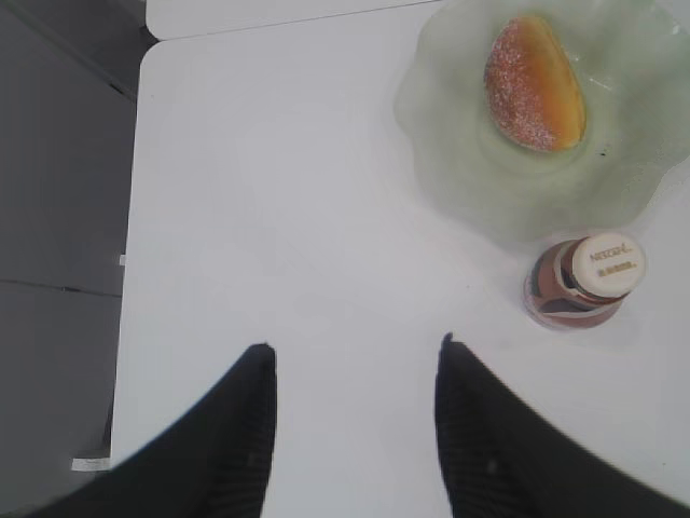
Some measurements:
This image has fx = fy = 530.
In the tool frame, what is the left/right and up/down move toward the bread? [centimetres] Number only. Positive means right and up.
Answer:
13.4, 3.6
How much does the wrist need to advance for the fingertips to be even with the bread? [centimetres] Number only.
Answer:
30.8
